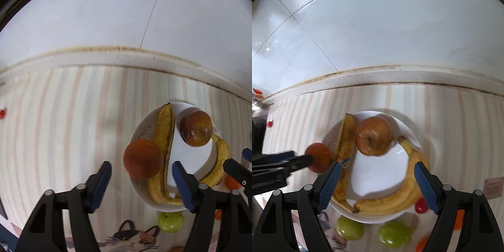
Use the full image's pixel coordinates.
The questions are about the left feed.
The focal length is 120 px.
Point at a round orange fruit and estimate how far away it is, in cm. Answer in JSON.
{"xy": [143, 159], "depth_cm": 14.9}
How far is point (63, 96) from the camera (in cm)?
20.7
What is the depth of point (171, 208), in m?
0.183
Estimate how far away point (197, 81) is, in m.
0.275
